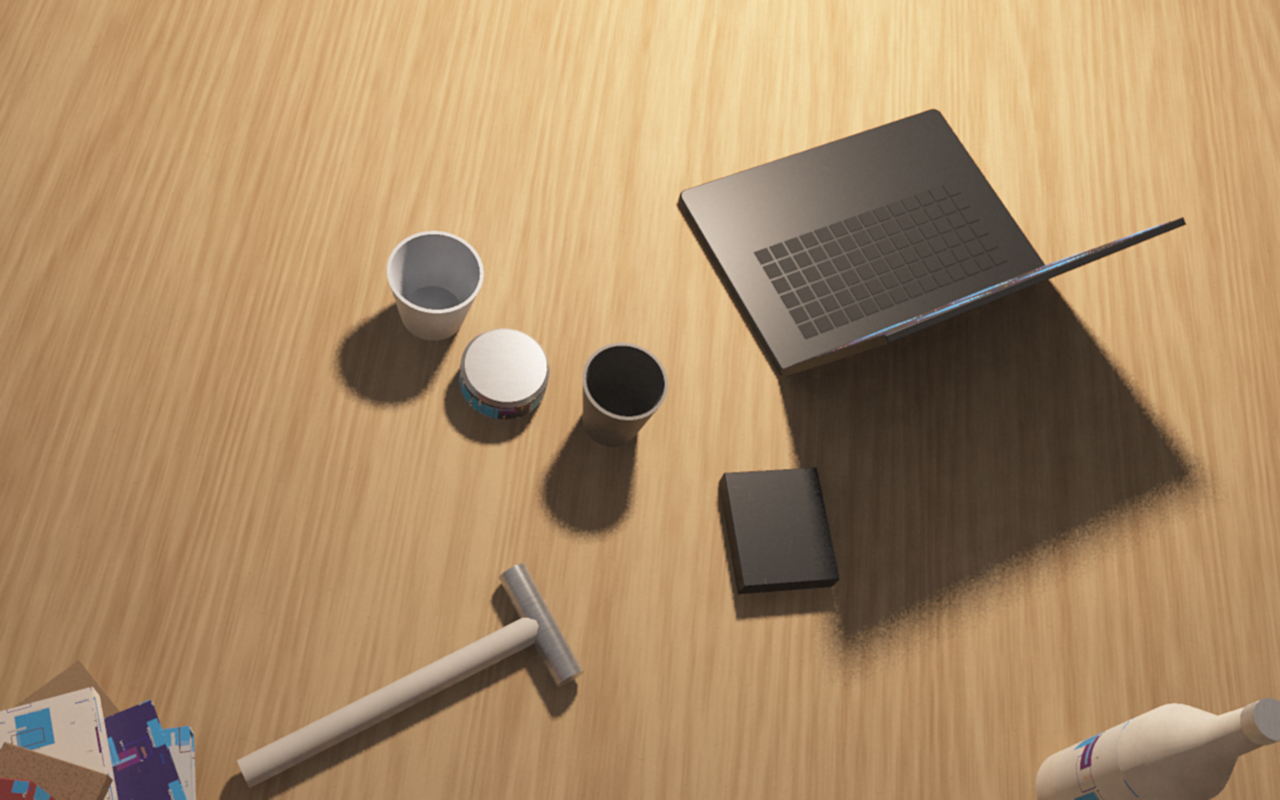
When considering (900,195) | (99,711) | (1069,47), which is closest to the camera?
(99,711)

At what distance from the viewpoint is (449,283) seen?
1.296 metres

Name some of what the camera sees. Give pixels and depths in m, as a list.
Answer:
- box (778, 530): 1.228 m
- laptop (868, 241): 1.409 m

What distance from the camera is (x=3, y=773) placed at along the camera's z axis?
933 mm

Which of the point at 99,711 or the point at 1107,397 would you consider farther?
the point at 1107,397

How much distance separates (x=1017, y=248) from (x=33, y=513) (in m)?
1.022

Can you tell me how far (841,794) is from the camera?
1154 millimetres

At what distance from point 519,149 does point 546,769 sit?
2.122 ft

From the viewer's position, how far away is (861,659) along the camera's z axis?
3.977 ft

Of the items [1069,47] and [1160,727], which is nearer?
[1160,727]

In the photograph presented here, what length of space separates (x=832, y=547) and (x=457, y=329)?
41.7cm

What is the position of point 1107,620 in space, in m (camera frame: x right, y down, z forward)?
(0.453, 0.214, 1.273)

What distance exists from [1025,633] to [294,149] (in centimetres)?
87.3

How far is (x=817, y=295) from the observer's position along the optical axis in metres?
1.367

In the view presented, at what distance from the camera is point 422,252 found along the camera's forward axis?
49.60 inches

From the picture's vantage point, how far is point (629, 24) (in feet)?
4.928

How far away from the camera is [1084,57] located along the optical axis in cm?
160.5

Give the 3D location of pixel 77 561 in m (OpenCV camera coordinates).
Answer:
(-0.483, 0.139, 1.128)
